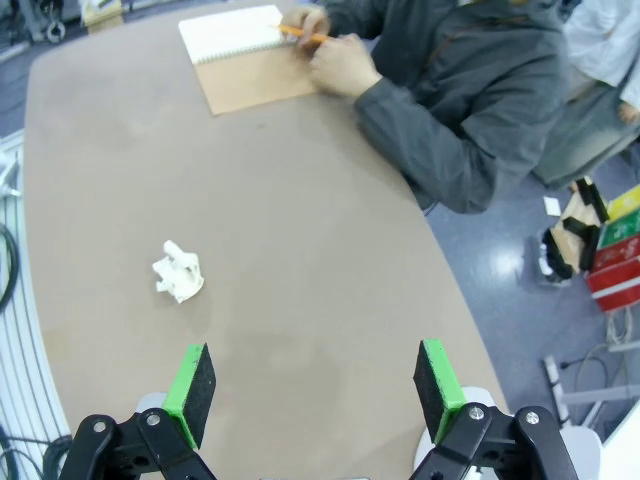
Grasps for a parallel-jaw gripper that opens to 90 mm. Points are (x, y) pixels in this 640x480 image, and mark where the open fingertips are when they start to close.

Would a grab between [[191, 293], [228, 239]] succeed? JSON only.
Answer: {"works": false, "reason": "slips"}

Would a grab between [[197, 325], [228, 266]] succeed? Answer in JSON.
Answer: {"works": false, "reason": "misses"}

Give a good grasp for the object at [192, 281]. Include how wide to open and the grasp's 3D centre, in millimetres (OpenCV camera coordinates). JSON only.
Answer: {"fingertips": [[163, 304], [198, 248]], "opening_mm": 87, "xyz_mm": [-181, 36, 446]}

